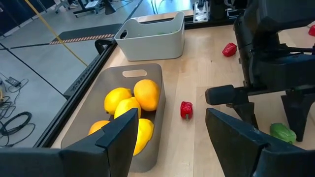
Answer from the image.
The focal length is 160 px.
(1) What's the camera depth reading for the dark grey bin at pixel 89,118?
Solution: About 30.5 cm
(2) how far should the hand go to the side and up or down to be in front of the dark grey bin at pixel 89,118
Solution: 14.4 cm to the left and 9.9 cm down
